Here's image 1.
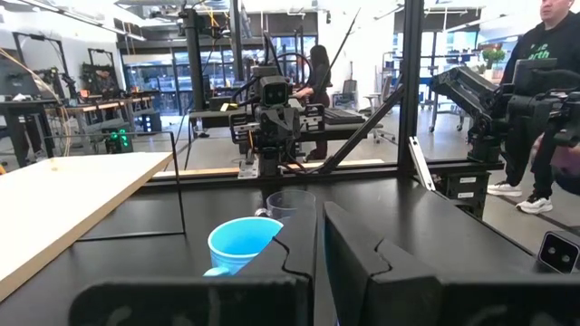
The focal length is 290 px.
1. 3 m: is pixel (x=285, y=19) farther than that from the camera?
yep
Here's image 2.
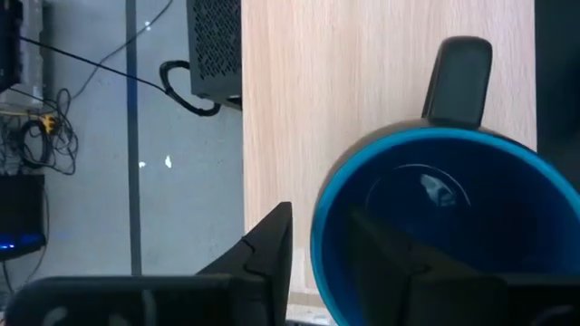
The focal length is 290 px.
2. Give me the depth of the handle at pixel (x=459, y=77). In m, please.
The range from the camera to the handle at pixel (x=459, y=77) is 0.10 m.
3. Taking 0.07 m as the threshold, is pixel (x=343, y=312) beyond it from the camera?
yep
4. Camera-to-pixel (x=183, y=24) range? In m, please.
The distance from the camera to pixel (x=183, y=24) is 1.40 m.
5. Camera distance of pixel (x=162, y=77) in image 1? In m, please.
From where the picture was taken, pixel (x=162, y=77) in image 1 is about 4.56 m away.
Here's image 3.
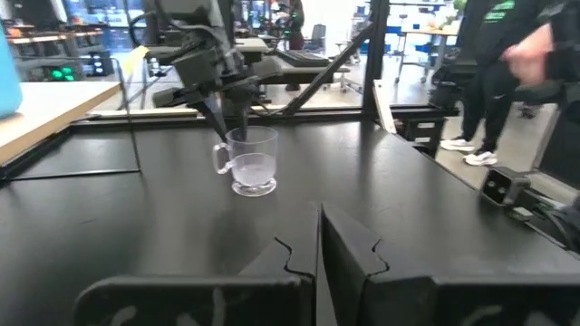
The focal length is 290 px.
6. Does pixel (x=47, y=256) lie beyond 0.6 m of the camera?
nope
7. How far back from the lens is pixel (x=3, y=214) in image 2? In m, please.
Relative to the camera, pixel (x=3, y=214) in image 2 sits at a depth of 1.61 m.
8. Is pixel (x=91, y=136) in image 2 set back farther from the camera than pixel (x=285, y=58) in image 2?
yep
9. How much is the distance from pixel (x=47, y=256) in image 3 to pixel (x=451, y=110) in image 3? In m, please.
Pixel (x=47, y=256) in image 3 and pixel (x=451, y=110) in image 3 are 0.94 m apart.
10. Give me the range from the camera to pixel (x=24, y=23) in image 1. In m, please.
In camera coordinates, pixel (x=24, y=23) in image 1 has a depth of 3.87 m.
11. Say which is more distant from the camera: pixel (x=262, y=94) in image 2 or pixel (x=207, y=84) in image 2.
Depth comparison of pixel (x=262, y=94) in image 2 and pixel (x=207, y=84) in image 2: the farther is pixel (x=207, y=84) in image 2.
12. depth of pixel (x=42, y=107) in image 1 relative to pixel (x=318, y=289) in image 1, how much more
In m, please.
Pixel (x=42, y=107) in image 1 is more remote from the camera than pixel (x=318, y=289) in image 1 by 3.15 m.
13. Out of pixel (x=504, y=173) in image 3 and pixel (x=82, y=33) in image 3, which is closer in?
Of pixel (x=82, y=33) in image 3 and pixel (x=504, y=173) in image 3, the one nearer the lens is pixel (x=504, y=173) in image 3.
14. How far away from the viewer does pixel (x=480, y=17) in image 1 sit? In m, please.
Seen from the camera, pixel (x=480, y=17) in image 1 lies at a depth of 4.06 m.
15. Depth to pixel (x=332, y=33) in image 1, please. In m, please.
From where the picture was taken, pixel (x=332, y=33) in image 1 is about 4.35 m away.
